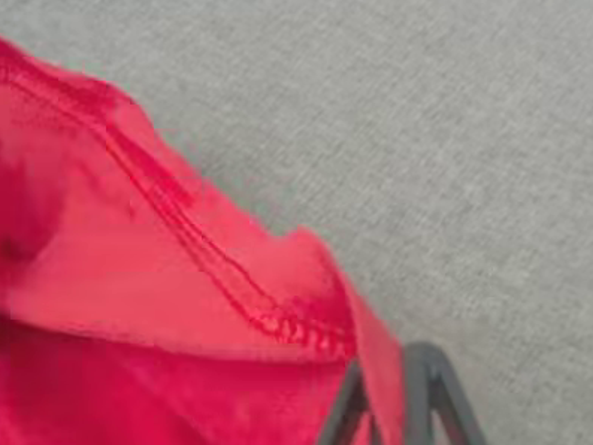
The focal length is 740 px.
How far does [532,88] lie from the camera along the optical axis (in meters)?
0.259

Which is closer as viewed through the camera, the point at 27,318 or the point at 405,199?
the point at 27,318

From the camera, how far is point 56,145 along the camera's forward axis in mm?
202

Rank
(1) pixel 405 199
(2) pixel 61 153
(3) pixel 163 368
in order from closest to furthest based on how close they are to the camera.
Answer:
(3) pixel 163 368, (2) pixel 61 153, (1) pixel 405 199

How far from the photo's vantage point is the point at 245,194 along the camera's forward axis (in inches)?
9.47

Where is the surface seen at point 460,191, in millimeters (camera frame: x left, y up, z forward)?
(-53, 10, 234)

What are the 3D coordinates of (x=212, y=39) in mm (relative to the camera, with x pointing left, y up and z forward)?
(30, 66, 283)

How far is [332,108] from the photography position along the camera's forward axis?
0.259 m

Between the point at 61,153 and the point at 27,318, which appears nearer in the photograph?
the point at 27,318

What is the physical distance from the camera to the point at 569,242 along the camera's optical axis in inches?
8.60

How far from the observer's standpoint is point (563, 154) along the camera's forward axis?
9.44 inches

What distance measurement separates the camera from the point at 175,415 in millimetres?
169

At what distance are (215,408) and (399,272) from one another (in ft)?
0.259

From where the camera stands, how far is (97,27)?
29.2 cm

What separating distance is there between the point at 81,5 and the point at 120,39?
1.07 inches

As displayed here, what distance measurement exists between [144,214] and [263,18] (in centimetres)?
12.7

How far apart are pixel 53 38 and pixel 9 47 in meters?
0.085

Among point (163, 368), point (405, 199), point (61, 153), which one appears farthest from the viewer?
point (405, 199)

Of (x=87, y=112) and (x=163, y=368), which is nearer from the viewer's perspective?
(x=163, y=368)

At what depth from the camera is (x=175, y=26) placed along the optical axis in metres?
0.290

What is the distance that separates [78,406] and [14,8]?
18.9cm

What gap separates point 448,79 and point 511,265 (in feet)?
0.263

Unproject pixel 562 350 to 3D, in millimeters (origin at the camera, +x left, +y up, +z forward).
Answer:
(-75, -36, 198)
